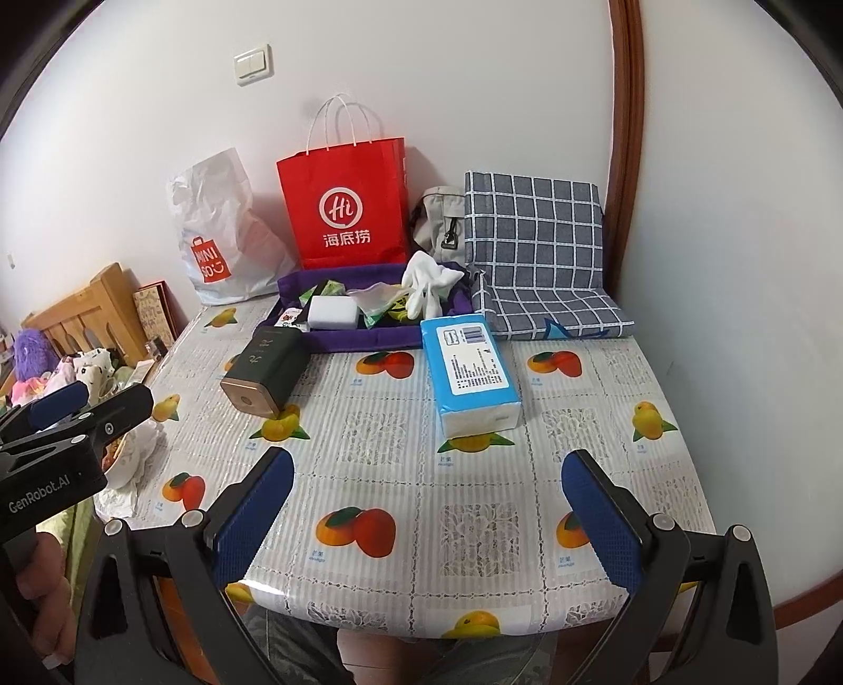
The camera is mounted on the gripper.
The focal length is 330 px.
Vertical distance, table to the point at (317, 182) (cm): 21.4
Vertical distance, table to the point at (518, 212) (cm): 14.7
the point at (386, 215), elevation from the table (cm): 13.1
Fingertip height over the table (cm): 20.8
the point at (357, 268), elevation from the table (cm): 3.6
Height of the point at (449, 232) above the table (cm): 9.0
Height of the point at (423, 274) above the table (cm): 7.4
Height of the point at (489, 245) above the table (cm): 9.3
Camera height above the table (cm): 32.4
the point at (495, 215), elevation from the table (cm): 14.2
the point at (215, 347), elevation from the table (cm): 0.0
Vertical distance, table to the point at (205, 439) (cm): 0.0
